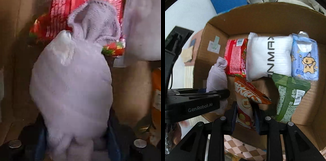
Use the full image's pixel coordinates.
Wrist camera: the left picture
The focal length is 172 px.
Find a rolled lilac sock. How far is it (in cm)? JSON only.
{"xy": [74, 88], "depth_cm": 8.3}
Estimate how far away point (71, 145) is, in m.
0.09
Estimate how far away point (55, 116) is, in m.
0.09
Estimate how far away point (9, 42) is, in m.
0.14
